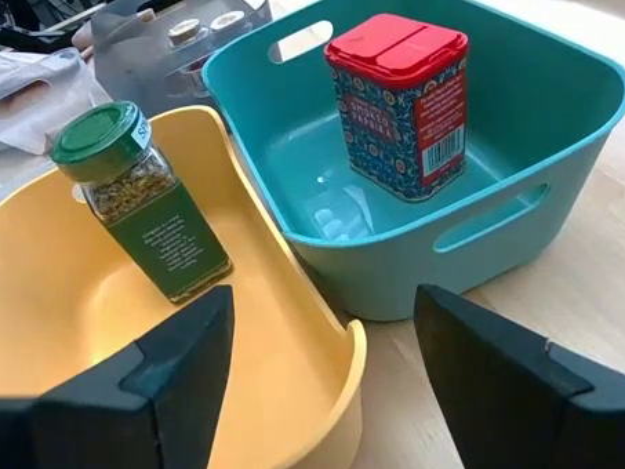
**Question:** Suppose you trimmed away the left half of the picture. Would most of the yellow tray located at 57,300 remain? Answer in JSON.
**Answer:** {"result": "no"}

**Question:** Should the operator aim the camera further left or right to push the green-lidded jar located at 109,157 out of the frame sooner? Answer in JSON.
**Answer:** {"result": "right"}

